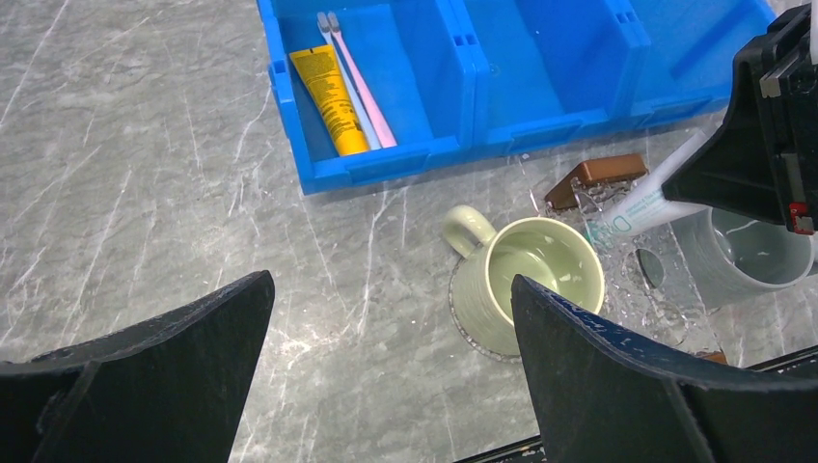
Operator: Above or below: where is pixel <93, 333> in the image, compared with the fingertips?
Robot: Below.
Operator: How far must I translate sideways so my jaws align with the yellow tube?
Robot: Left by 90 millimetres.
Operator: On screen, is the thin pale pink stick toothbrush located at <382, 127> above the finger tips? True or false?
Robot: True.
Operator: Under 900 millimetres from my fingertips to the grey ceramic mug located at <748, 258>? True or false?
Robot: True.
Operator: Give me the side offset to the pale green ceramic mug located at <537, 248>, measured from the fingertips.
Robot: Right by 120 millimetres.
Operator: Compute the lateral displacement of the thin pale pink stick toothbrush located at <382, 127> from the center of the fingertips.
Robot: Left by 22 millimetres.
